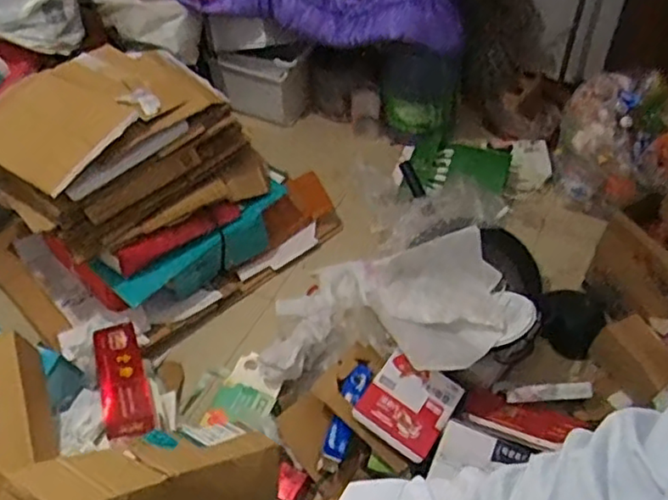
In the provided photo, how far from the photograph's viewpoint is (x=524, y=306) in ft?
4.635

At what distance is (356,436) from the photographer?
1338 mm

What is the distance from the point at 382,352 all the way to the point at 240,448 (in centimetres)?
68.9

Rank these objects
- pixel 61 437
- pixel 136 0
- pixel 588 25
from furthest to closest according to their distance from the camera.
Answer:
pixel 588 25, pixel 136 0, pixel 61 437

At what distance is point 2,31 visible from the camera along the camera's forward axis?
1.635 meters

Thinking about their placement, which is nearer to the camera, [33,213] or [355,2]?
[33,213]

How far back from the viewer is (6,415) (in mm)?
1207

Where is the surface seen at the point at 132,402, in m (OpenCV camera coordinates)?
(-0.386, 0.293, 1.316)

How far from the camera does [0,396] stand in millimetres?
1221

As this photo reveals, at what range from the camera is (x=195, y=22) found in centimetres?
183.9

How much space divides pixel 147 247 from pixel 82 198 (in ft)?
0.579

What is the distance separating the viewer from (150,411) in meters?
1.314

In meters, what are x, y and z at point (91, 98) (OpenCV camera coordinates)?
(-0.491, -0.307, 1.391)

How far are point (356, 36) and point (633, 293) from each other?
3.209 feet

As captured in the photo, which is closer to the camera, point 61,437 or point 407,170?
point 61,437

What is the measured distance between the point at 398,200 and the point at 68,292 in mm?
871

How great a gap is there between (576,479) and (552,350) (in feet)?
4.396

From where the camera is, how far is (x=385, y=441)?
1.304 metres

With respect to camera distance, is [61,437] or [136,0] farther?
[136,0]

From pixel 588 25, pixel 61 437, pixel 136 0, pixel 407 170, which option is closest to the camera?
pixel 61 437

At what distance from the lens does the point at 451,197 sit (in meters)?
1.457

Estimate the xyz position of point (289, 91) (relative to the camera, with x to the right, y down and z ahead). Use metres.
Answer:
(-0.128, -0.465, 1.967)

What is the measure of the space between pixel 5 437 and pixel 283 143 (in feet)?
3.864
